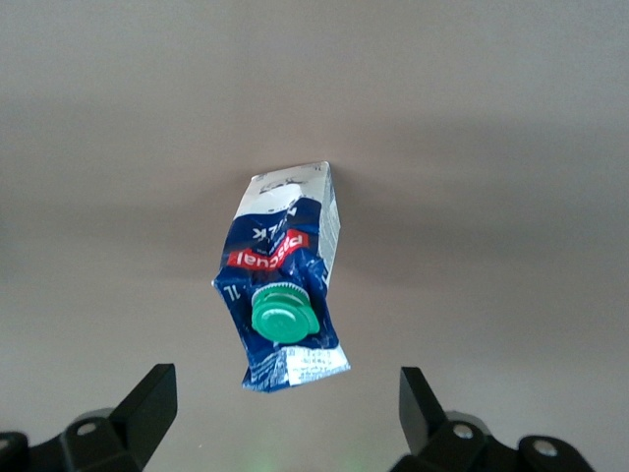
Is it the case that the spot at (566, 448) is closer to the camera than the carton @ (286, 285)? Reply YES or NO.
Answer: YES
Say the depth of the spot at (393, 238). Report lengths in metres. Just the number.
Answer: 0.387
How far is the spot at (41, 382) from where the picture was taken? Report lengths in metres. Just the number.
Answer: 0.482
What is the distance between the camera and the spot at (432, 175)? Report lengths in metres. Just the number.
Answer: 0.358
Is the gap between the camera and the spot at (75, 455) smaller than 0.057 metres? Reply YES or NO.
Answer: NO
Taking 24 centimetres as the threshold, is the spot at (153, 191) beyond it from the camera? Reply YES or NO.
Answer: YES
